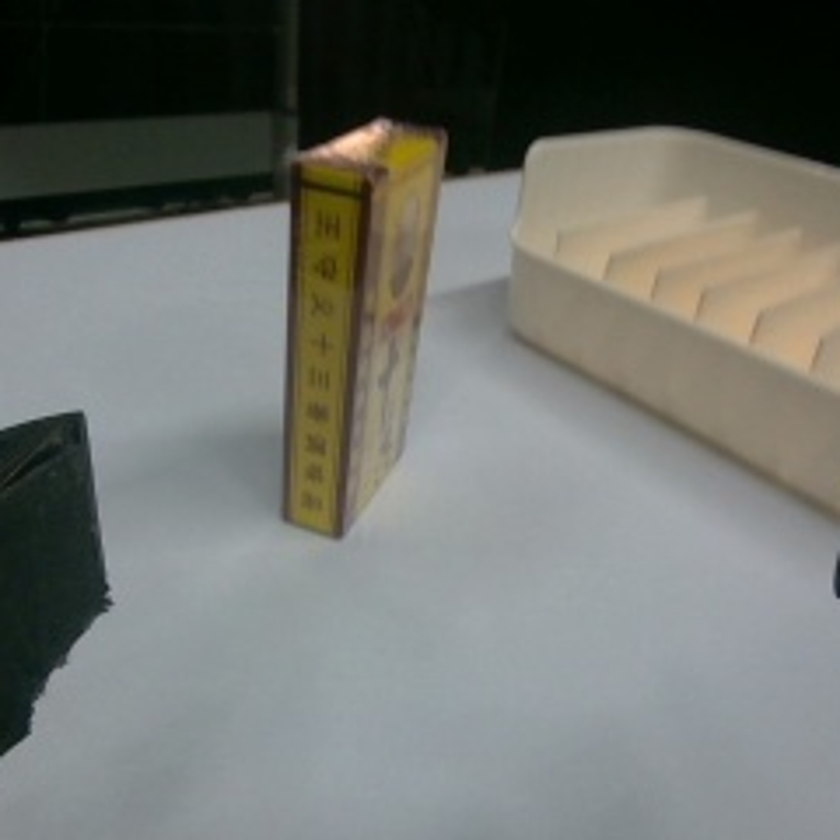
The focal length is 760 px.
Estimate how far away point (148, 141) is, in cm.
180.1
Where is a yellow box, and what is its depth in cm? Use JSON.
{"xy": [362, 323], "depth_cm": 21.2}
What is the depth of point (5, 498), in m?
0.07
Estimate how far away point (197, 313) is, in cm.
38.7
